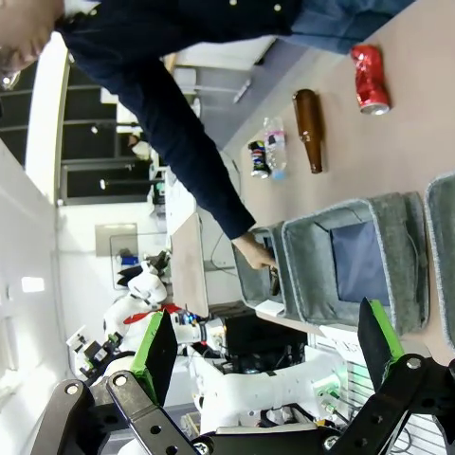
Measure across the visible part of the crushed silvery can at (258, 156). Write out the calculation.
Actual size ≈ 11.4 cm
Opposite edges: (256, 140), (261, 178)
Size in the image = √((261 - 256)² + (178 - 140)²) = 38 px
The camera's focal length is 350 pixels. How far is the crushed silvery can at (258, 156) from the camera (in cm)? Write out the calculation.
Depth = focal length × actual size / size in the image = 350 × 11.4 / 38 = 105.0 cm
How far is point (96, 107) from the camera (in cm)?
518.8
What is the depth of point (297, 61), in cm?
237.4
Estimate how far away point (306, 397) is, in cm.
92.8
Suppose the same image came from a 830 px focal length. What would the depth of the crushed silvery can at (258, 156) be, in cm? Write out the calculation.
Depth = focal length × actual size / size in the image = 830 × 11.4 / 38 = 249.0 cm
